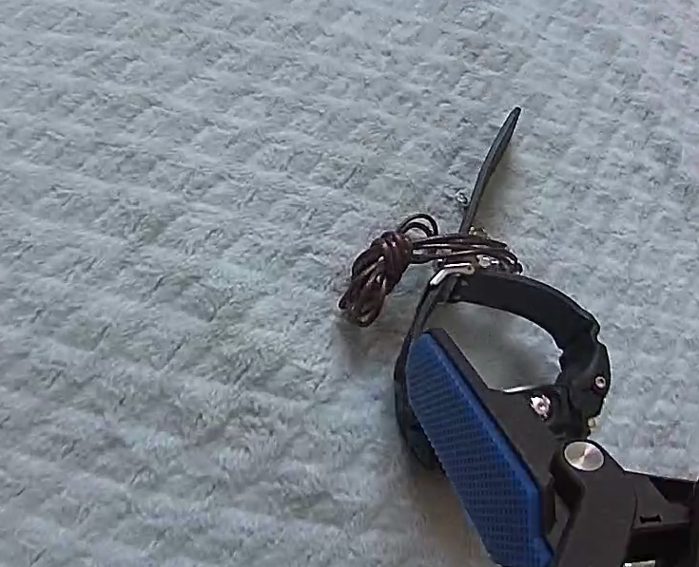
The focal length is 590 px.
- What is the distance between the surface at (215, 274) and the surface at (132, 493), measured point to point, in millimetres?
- Estimated: 74 mm.
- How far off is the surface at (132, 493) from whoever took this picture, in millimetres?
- The camera is 159 mm from the surface at (132, 493).
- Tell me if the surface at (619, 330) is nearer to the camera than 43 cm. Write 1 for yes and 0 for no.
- 1
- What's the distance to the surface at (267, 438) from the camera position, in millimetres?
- The camera is 175 mm from the surface at (267, 438).
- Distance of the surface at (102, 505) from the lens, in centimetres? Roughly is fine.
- Around 16 cm.
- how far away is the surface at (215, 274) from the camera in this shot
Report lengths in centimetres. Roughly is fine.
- 18 cm from the camera.
